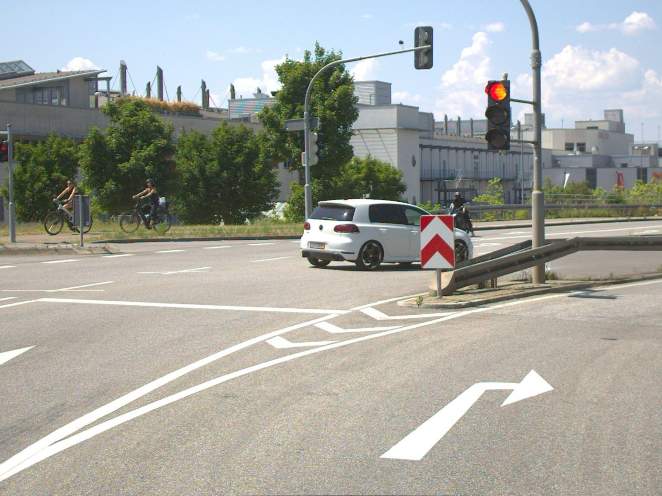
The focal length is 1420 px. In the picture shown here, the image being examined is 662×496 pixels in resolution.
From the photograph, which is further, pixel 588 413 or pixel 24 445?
pixel 588 413

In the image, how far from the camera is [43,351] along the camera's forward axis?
1360cm

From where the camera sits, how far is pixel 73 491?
7348 mm

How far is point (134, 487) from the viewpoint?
7.51 metres

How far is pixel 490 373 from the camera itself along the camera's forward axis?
1280 centimetres

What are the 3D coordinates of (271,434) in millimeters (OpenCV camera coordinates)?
(-392, 1220, 9327)

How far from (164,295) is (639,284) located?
9.77 meters

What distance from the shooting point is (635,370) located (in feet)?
43.7

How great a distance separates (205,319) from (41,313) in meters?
1.98

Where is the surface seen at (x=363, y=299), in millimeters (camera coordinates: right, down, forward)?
(463, 742, 20520)

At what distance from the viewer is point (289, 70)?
63557 mm

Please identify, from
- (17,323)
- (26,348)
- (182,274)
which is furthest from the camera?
(182,274)

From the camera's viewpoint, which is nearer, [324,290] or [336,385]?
[336,385]

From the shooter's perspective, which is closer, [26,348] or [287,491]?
[287,491]

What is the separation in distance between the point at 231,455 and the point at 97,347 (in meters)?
5.66

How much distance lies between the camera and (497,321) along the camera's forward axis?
1778 cm

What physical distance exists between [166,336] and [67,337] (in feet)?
3.41

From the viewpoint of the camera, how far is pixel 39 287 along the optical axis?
70.1ft

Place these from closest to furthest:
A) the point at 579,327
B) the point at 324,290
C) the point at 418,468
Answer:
1. the point at 418,468
2. the point at 579,327
3. the point at 324,290

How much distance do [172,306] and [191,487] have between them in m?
11.5

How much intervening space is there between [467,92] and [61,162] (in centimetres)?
5476

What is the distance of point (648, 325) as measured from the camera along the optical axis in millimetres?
18295

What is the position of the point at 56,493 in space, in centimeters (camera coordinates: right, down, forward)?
(-140, 125, 726)
